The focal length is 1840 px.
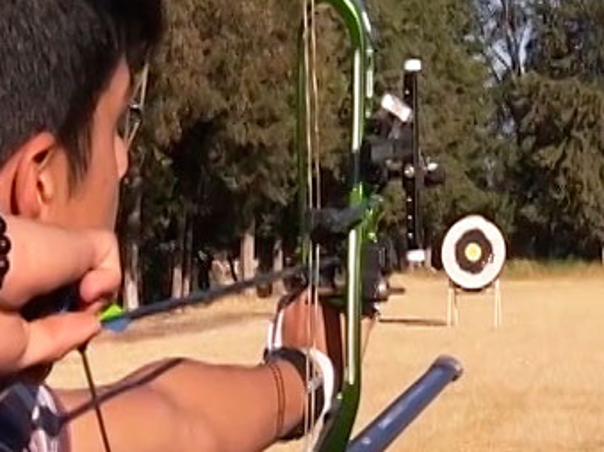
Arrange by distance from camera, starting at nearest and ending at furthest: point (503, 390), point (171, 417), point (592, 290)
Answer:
1. point (171, 417)
2. point (503, 390)
3. point (592, 290)

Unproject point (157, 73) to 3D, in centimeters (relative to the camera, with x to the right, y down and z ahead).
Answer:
(-122, -128, 1560)

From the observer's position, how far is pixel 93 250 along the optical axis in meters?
0.65

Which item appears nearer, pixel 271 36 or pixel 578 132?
pixel 271 36

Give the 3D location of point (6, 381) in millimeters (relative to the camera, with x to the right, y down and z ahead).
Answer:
(-107, 56, 665)

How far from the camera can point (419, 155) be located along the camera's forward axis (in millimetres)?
1476

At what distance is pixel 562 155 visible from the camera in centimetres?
3054

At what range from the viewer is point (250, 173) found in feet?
66.3

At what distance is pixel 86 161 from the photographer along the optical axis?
30.1 inches

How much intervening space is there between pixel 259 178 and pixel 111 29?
19.8 metres

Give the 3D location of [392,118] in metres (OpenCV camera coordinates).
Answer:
(0.07, -0.09, 1.49)

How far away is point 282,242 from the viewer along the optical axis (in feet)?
83.8

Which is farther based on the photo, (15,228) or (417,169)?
(417,169)

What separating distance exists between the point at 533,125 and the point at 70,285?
31188 mm

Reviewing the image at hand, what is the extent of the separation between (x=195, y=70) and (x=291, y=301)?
50.5 feet

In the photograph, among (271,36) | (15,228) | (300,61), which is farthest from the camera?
(271,36)

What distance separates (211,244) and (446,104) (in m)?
6.05

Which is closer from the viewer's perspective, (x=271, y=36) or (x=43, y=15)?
(x=43, y=15)

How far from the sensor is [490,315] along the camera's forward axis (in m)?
16.8

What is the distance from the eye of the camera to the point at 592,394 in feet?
30.7

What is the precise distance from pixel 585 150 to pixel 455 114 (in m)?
2.23

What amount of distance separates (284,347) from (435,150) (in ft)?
88.0

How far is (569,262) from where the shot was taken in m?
30.1
